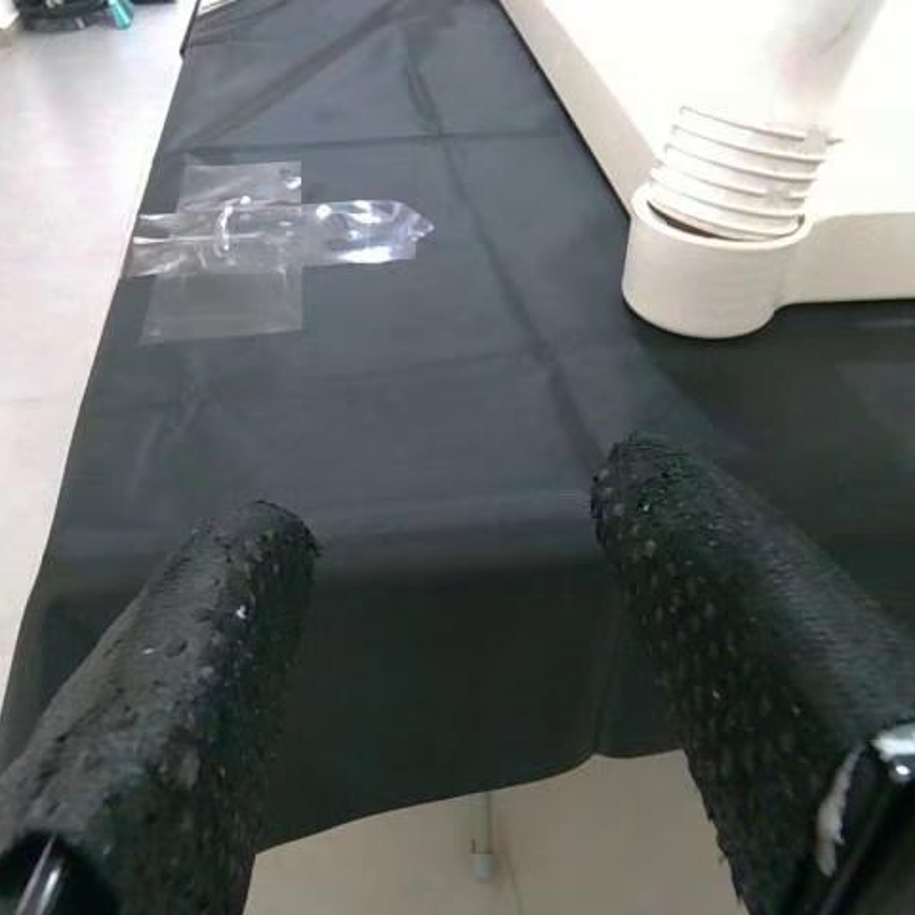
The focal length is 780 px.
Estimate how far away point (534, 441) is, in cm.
24.4
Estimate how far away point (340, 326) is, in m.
0.291
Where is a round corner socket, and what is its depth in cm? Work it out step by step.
Pixel: (694, 284)
Endpoints: (628, 252), (785, 285)
Size in the image = √((785 − 628)² + (285 − 252)²) = 160 px
Real size ≈ 5.8 cm
Depth = focal length × real size ÷ size in the image = 780 × 5.8 ÷ 160 = 28.3 cm
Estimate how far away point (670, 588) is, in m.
0.080
